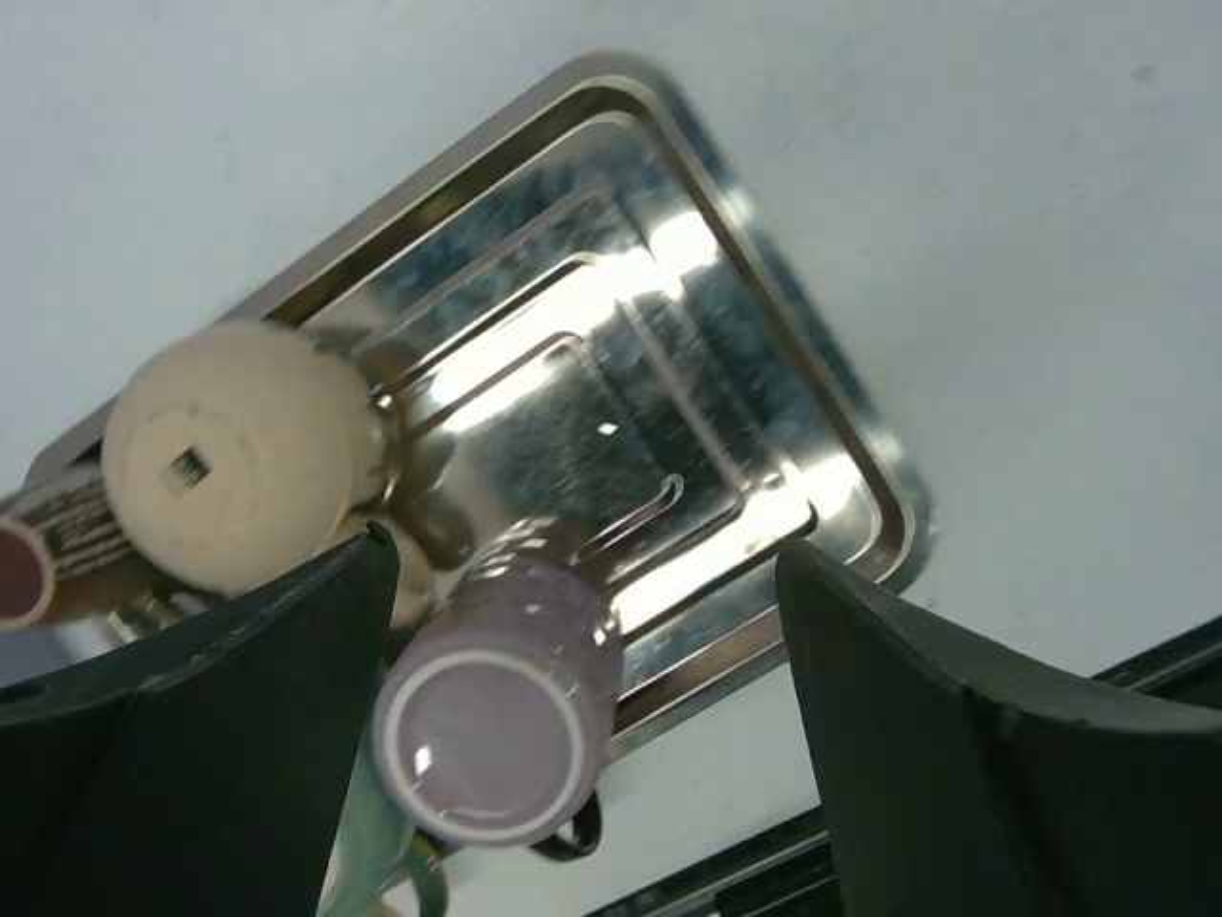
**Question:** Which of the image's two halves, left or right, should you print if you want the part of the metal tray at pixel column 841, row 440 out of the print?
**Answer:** left

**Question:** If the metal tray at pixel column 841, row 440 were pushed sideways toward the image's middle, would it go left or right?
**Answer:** left

